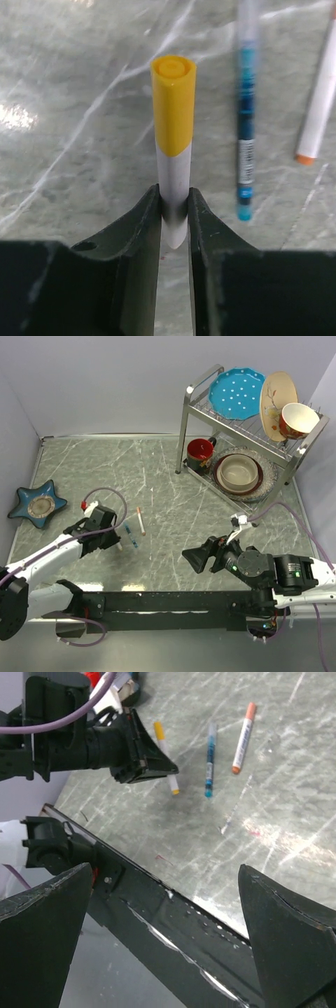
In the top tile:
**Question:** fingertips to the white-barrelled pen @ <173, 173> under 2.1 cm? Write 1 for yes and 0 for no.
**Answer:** 0

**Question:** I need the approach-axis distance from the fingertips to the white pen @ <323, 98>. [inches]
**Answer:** 2.6

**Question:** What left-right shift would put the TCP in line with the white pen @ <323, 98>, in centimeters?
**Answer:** 9.1 right

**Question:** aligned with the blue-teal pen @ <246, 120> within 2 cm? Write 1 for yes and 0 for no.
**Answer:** 0

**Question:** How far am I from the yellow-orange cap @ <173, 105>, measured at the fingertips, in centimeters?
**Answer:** 7.2

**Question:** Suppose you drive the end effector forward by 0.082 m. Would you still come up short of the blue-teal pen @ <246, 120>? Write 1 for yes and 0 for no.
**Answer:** 0

